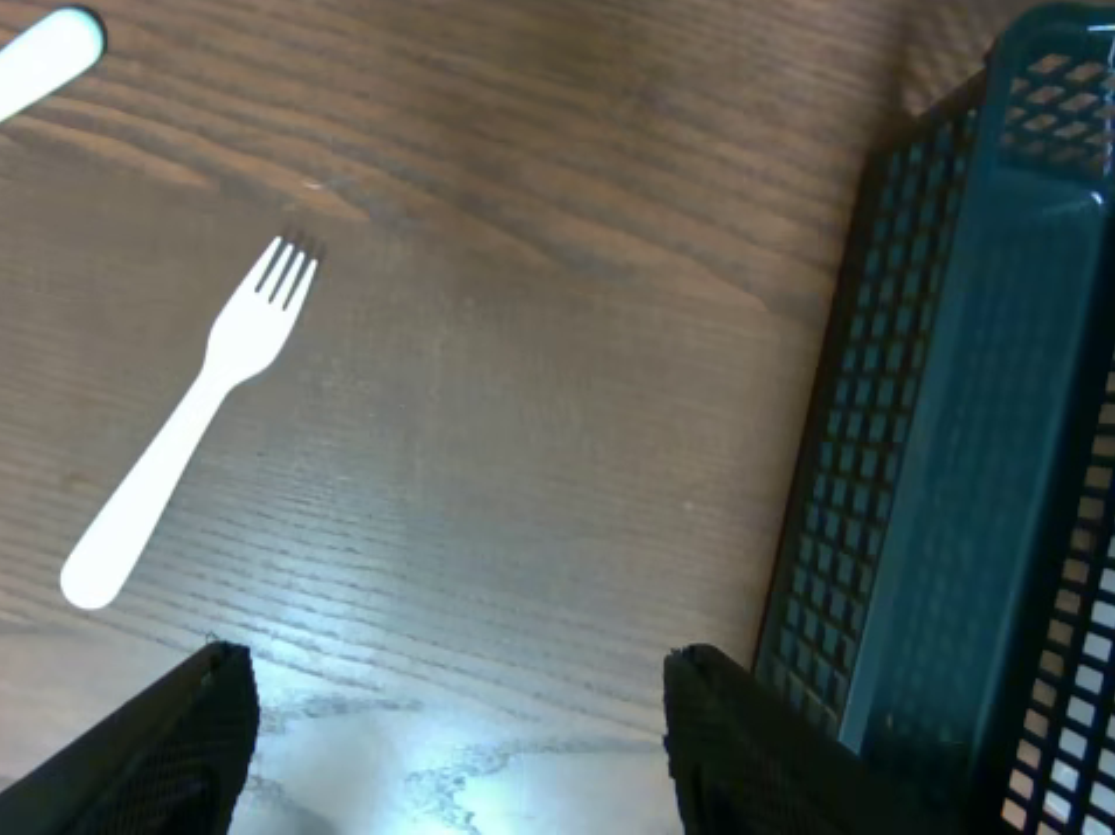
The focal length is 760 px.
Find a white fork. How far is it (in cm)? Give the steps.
Pixel: (253, 321)
Endpoints: (71, 599), (302, 253)
Size in pixels = √((302 − 71)² + (599 − 253)²) = 416 px
True size ≈ 16.2 cm
Distance from the camera = focal length × true size / size in pixels = 760 × 16.2 / 416 = 29.6 cm
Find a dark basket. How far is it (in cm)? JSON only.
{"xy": [975, 639], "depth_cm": 30.8}
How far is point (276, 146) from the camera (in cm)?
29.1
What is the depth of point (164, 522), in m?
0.297
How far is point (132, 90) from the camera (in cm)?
28.7
